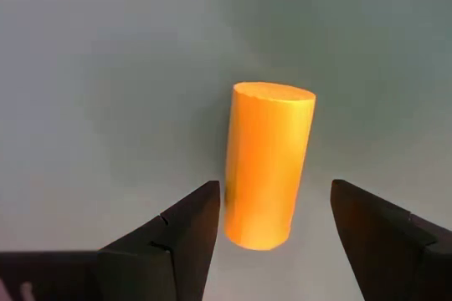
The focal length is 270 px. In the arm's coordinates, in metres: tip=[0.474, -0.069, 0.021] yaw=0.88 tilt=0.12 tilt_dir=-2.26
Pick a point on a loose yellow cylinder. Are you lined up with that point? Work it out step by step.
Loose yellow cylinder: at (269, 163)
Going straight down, the gripper lands at: (282, 196)
Offset right in the picture ~ -0.005 m
Offset up in the picture ~ 0.018 m
Picture right, in the arm's axes = (cos(yaw), sin(yaw)) = (cos(0.88), sin(0.88)) = (0.637, 0.771)
Picture up, in the arm's axes = (-sin(yaw), cos(yaw)) = (-0.771, 0.637)
Move = offset right * picture right + offset up * picture up = -0.005 * (0.637, 0.771) + 0.018 * (-0.771, 0.637) = (-0.017, 0.008) m
Goal = tip + move = (0.474, -0.069) + (-0.017, 0.008) = (0.457, -0.061) m
Length of the move = sqrt((-0.017)**2 + 0.008**2) = 0.019 m
Lined up (within 0.02 m)? 0.019 < 0.02, so yes
